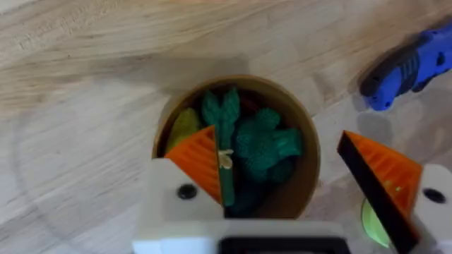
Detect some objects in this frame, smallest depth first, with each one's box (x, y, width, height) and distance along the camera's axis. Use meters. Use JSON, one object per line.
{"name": "green toy broccoli", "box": [234, 108, 68, 74], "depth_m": 0.233}
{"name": "brown round bowl", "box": [152, 75, 168, 144], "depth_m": 0.243}
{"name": "blue power tool", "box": [360, 23, 92, 88], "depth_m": 0.303}
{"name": "light green round object", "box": [362, 199, 29, 49], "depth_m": 0.331}

